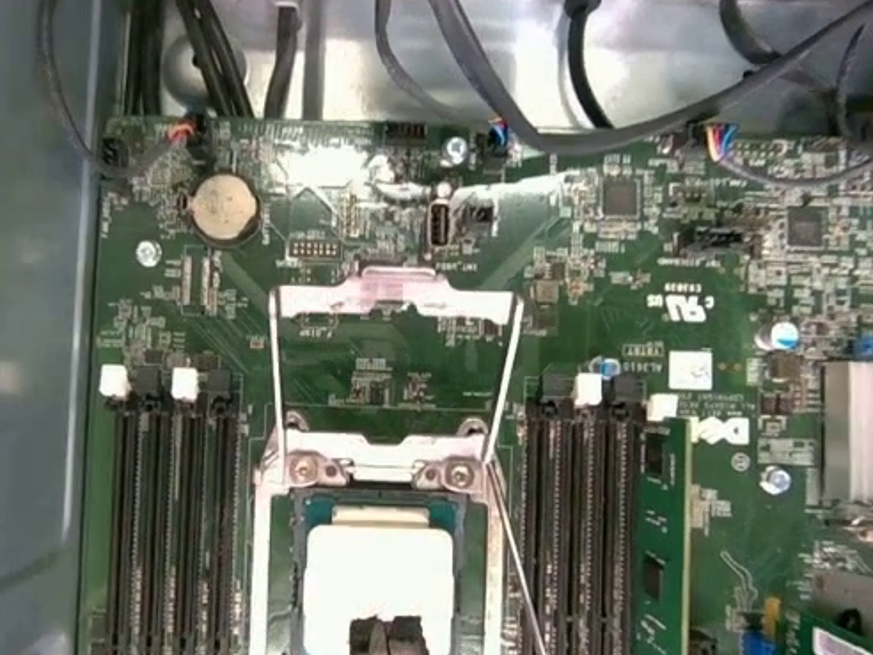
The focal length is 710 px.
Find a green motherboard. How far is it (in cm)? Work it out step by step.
Pixel: (375, 331)
Endpoints: (88, 437), (822, 443)
Size in the image = √((822 − 88)² + (443 − 437)²) = 734 px
Actual size ≈ 22.5 cm
Depth = focal length × actual size / size in the image = 710 × 22.5 / 734 = 21.8 cm
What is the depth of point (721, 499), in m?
0.21
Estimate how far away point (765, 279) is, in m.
0.22
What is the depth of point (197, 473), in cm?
21.1
